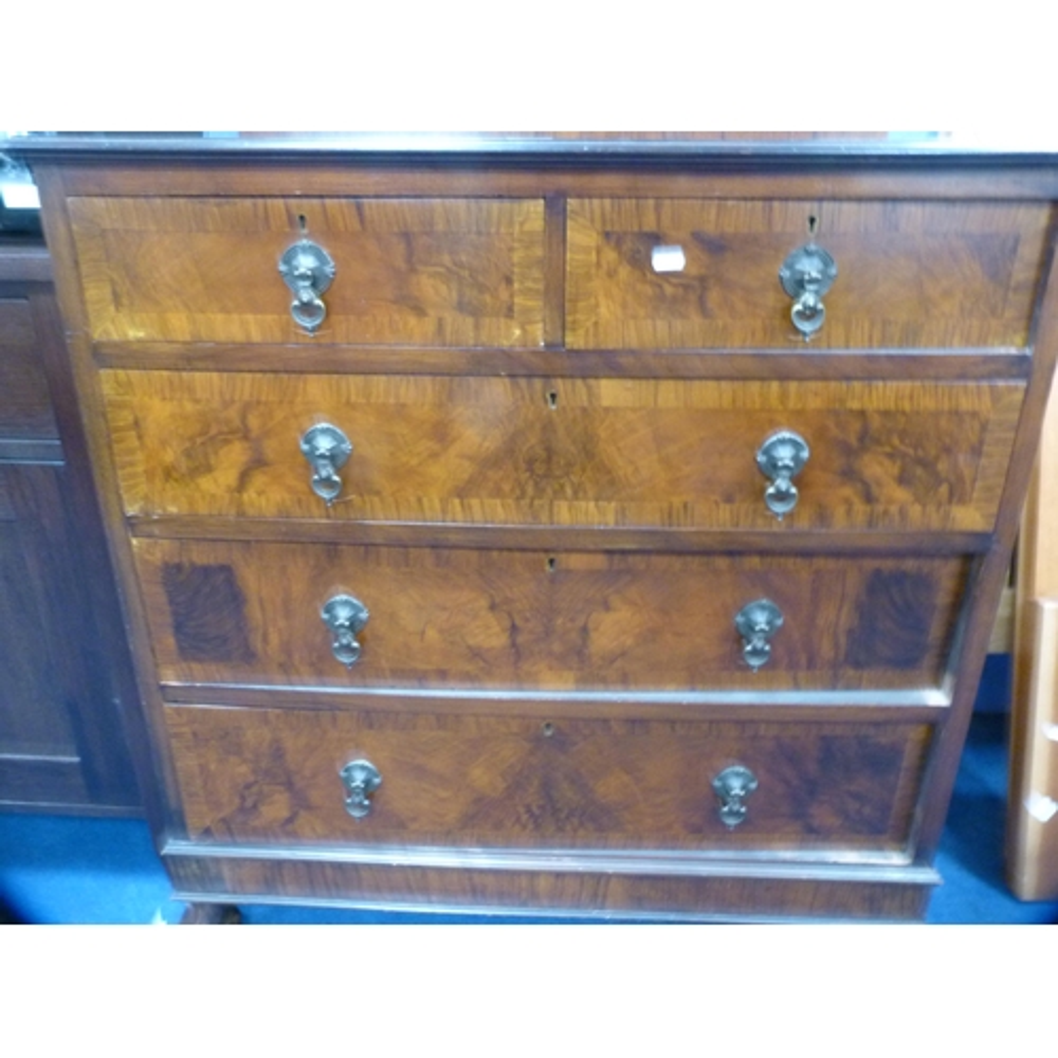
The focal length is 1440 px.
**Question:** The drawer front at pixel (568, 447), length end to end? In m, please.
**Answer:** 0.93

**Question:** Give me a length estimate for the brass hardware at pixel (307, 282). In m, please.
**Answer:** 0.09

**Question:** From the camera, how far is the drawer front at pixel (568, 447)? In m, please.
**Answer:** 1.50

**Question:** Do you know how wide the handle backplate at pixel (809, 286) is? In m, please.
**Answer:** 0.05

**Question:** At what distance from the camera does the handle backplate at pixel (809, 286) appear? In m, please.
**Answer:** 1.40

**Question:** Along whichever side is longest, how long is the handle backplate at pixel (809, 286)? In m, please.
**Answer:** 0.09

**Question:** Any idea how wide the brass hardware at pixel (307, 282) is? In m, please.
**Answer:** 0.05

